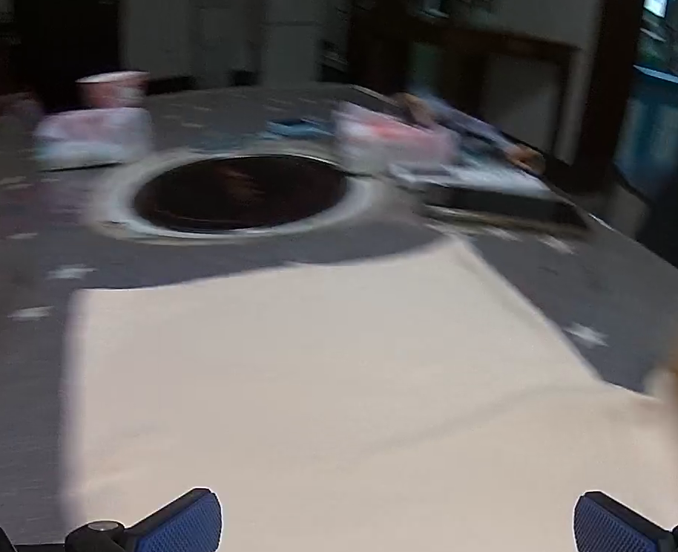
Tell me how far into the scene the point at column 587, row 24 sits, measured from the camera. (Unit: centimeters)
229.0
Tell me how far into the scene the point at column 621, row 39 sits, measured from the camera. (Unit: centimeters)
226.1
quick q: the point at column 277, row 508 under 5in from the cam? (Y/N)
N
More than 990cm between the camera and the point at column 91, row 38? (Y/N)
N
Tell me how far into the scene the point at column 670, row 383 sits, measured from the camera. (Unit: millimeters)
268
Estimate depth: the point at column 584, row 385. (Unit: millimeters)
275
